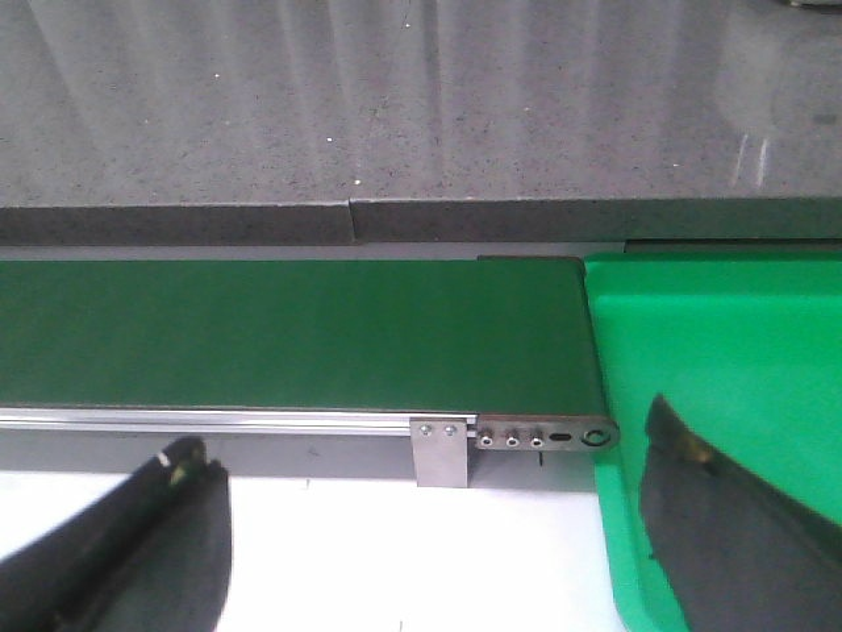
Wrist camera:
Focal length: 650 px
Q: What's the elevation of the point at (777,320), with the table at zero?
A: 0 millimetres.
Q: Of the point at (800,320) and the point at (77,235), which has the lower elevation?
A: The point at (800,320).
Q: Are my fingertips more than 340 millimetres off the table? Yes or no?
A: No.
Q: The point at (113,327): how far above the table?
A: 71 millimetres.
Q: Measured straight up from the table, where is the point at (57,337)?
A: 71 millimetres.
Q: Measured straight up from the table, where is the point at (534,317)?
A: 71 millimetres.
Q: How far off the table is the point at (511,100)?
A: 90 millimetres.
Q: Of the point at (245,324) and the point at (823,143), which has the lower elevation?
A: The point at (245,324).
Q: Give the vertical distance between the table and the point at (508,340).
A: 70 millimetres.
